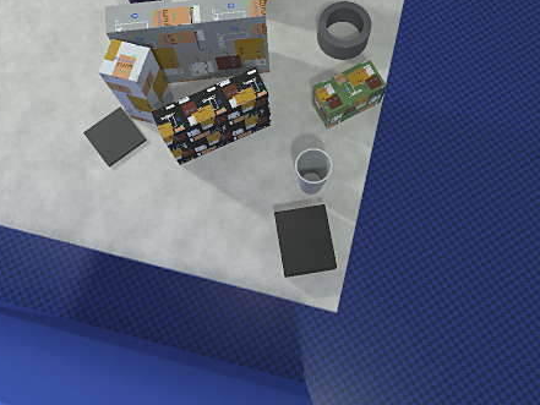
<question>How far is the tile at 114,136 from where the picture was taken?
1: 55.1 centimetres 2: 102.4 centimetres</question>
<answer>2</answer>
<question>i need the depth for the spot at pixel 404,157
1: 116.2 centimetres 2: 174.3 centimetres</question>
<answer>2</answer>
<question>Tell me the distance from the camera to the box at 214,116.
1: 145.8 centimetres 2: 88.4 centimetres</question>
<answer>2</answer>
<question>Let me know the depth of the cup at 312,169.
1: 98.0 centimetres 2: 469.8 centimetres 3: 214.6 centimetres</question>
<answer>1</answer>
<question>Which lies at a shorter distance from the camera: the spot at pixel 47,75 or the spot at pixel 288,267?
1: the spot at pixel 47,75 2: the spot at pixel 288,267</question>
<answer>2</answer>
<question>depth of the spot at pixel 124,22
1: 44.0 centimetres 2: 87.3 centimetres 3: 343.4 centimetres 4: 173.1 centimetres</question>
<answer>2</answer>
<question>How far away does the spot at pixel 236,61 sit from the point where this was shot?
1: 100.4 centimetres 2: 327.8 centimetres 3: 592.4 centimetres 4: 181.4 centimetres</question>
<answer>1</answer>
